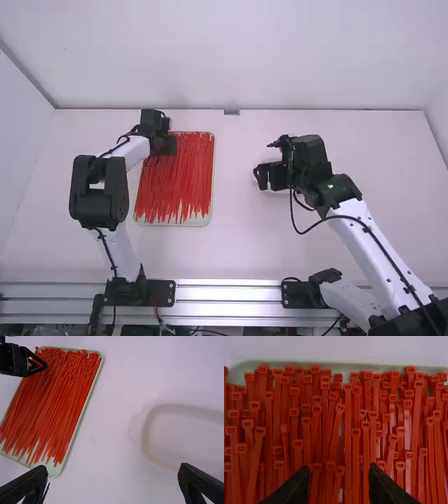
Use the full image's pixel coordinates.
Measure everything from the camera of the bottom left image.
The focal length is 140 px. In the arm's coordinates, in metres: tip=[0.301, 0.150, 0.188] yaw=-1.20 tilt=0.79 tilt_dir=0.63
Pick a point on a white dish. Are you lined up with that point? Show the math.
White dish: pixel (181, 437)
Spot straight below the gripper: (139, 466)
Gap right in the image ≈ 0.094 m
Gap up in the image ≈ 0.059 m
Image right, in the arm's axes = (cos(yaw), sin(yaw)) = (cos(-1.20), sin(-1.20)) = (0.362, -0.932)
Image up, in the arm's axes = (-sin(yaw), cos(yaw)) = (0.932, 0.362)
Move = gap right * image right + gap up * image up = 0.094 * (0.362, -0.932) + 0.059 * (0.932, 0.362) = (0.089, -0.066) m
New position = tip + move = (0.301, 0.150) + (0.089, -0.066) = (0.390, 0.084) m
Distance to move = sqrt(0.089^2 + (-0.066)^2) = 0.111 m
Lined up (within 0.02 m)? 0.111 >= 0.02, so no
